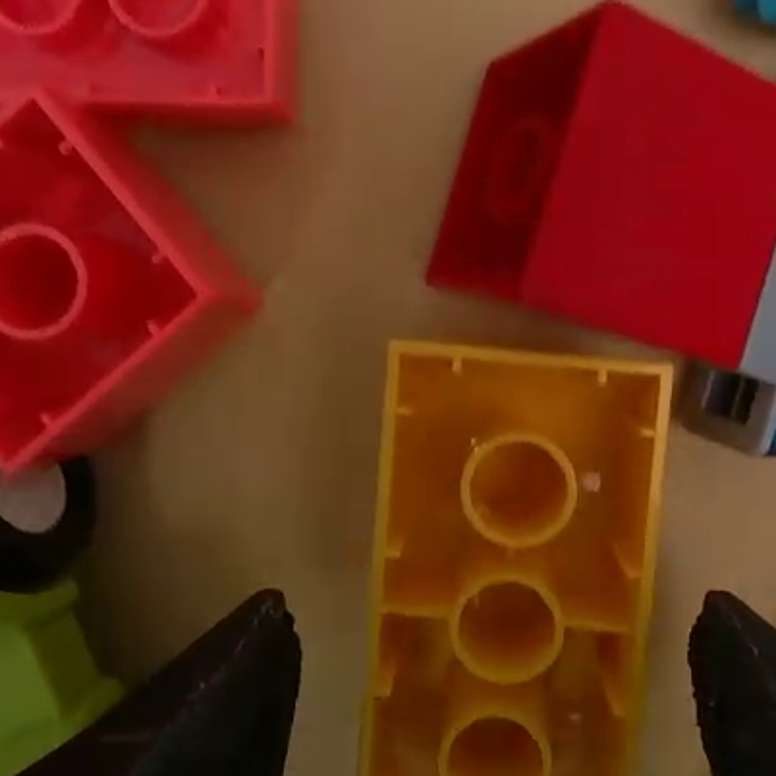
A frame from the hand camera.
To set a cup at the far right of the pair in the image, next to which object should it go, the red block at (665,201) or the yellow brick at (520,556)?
The red block.
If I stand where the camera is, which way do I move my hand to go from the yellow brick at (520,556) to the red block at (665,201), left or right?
Right.
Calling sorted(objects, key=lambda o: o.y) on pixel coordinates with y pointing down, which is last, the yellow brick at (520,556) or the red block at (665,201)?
The yellow brick.
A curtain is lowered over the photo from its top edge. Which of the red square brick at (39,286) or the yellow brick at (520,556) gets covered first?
The red square brick.
